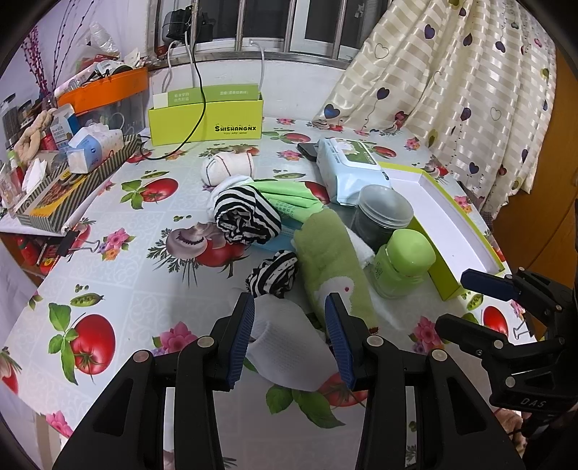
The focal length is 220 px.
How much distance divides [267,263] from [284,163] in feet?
0.899

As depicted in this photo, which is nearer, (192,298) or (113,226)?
(192,298)

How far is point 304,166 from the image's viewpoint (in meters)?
0.400

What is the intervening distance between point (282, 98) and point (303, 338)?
656 millimetres

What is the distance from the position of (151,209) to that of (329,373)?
0.304 m

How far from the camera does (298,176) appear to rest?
37.1cm

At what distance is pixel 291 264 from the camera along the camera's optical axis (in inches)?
7.60

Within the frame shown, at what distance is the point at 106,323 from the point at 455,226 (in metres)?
0.543

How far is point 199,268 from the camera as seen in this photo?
22.5cm

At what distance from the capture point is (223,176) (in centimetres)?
31.1

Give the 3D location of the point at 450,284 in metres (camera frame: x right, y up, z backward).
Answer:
(0.197, -0.050, -0.212)

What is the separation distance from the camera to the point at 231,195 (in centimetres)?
19.4

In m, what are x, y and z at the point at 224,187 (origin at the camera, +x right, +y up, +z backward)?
(-0.069, 0.061, -0.235)

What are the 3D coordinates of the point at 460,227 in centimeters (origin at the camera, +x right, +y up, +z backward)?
(32.3, 3.0, -32.2)

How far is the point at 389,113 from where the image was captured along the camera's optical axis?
56.2 centimetres

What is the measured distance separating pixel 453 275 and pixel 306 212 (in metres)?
0.190

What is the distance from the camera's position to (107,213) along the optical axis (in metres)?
0.267

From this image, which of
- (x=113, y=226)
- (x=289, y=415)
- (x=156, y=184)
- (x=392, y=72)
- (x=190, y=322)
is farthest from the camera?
(x=392, y=72)

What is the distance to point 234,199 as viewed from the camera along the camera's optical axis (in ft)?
0.628

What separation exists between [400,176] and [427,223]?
0.139m

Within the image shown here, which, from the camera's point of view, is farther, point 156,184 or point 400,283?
point 156,184

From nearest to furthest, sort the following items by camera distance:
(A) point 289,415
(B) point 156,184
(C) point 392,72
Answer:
(A) point 289,415
(B) point 156,184
(C) point 392,72

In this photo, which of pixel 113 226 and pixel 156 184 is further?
pixel 156 184
